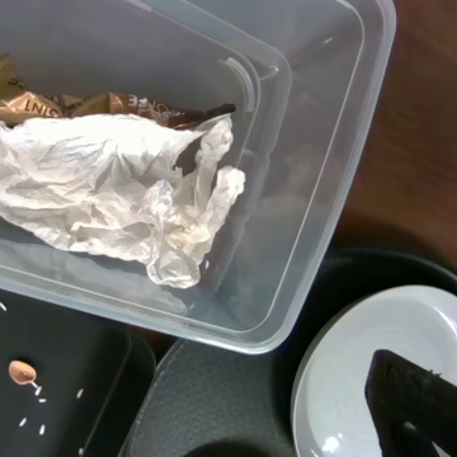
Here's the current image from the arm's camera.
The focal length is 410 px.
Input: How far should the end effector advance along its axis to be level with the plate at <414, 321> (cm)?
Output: 19.8
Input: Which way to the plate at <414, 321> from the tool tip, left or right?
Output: right
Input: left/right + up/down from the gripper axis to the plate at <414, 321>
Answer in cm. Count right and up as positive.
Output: 20.0, -14.4
